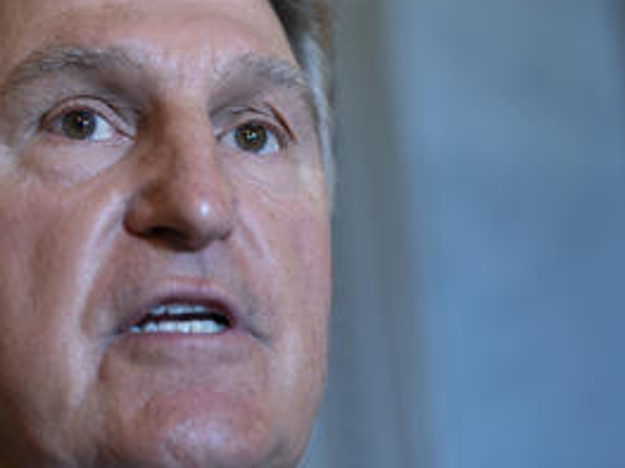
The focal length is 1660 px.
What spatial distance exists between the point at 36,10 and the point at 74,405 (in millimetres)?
434

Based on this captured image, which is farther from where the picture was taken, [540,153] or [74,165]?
[540,153]

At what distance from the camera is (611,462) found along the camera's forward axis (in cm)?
372

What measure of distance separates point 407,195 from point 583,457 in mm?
714

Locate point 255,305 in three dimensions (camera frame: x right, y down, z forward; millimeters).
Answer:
(-55, 69, 1605)

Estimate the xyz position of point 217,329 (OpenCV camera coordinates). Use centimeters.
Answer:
(-9, 9, 159)

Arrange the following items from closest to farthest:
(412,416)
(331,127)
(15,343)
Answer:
(15,343), (331,127), (412,416)

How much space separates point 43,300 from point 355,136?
207cm

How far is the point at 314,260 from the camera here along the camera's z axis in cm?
172

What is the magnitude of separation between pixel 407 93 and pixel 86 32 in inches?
77.0

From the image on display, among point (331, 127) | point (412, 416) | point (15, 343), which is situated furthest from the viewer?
point (412, 416)

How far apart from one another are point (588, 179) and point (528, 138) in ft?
0.62

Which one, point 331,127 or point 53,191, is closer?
point 53,191

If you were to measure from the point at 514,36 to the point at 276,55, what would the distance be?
2.16 m

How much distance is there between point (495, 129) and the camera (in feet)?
12.2

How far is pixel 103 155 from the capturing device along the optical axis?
1.63m

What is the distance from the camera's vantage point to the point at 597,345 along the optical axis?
3.77m

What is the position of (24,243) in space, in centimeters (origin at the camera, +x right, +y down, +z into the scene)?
(-28, 1, 159)

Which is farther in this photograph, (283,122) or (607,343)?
(607,343)

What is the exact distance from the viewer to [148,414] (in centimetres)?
151

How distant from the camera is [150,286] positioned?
61.0 inches

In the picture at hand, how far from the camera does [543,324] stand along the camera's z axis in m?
3.68

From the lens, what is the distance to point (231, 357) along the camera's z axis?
1.56 meters
